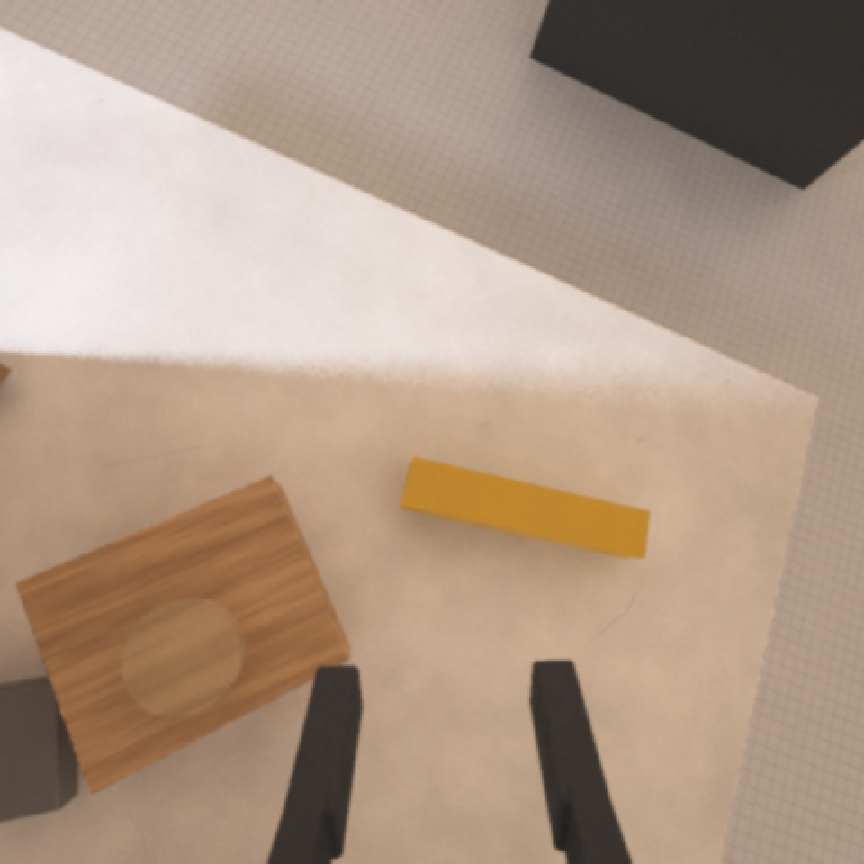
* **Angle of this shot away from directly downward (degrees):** 15 degrees
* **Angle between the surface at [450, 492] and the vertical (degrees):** 90 degrees
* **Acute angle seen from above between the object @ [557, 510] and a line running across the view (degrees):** 12 degrees
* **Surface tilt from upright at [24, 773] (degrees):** 90 degrees
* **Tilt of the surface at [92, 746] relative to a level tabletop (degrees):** 0 degrees
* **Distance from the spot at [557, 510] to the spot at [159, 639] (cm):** 11.8 centimeters
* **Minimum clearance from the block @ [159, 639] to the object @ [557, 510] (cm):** 3.1 centimeters
